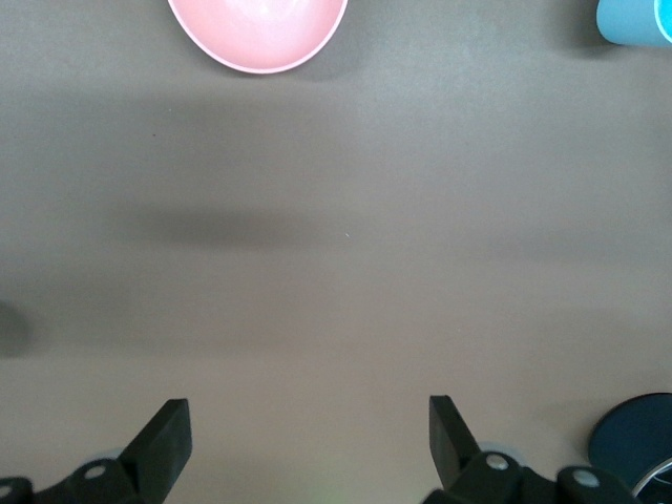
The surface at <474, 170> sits 39.7 cm from the camera.
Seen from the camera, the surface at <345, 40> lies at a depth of 35.0 cm.
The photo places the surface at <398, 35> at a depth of 35.0 cm.
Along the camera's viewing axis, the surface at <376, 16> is 34.4 cm out.
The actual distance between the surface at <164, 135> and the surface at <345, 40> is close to 18.5 cm.
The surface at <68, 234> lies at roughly 40.6 cm from the camera.
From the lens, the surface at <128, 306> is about 43.9 cm away.
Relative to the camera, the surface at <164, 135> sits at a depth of 37.3 cm.
